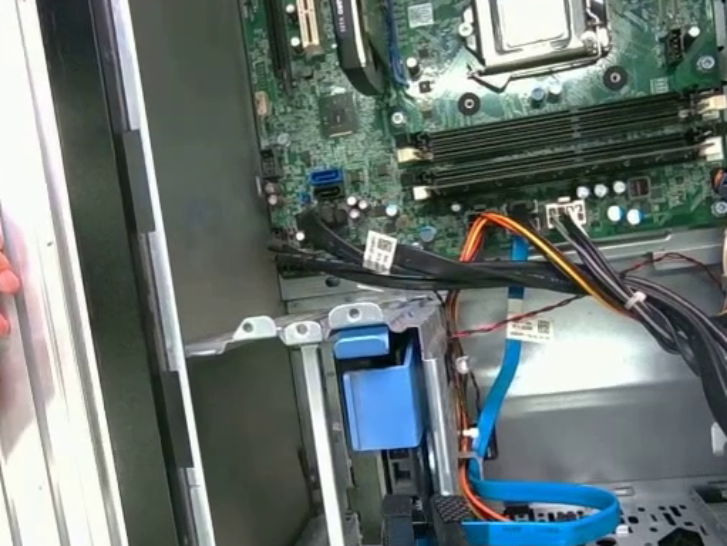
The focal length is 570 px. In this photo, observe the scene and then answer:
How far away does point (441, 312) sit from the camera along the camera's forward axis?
256 mm

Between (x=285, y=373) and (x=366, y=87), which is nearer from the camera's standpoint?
(x=366, y=87)

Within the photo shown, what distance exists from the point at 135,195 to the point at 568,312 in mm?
237

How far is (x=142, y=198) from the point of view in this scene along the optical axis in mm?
181

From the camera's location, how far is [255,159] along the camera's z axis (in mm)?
318

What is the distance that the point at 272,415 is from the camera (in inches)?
11.85

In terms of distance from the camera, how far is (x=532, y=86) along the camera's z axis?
11.77 inches

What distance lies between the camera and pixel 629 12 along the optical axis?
288 millimetres

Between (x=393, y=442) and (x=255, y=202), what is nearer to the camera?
(x=393, y=442)

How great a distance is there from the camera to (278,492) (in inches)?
11.31

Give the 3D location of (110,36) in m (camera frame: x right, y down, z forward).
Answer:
(-0.079, -0.074, 0.182)

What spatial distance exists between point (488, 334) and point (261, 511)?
0.516 ft

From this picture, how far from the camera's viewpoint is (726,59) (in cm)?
28.8

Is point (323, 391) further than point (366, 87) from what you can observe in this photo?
No

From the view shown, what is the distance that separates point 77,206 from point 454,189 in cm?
17.7

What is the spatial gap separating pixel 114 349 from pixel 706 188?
282 mm

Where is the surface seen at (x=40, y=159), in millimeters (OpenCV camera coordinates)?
(-216, -75, 388)

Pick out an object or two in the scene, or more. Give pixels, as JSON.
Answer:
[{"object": "blue data cable", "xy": [545, 533]}]
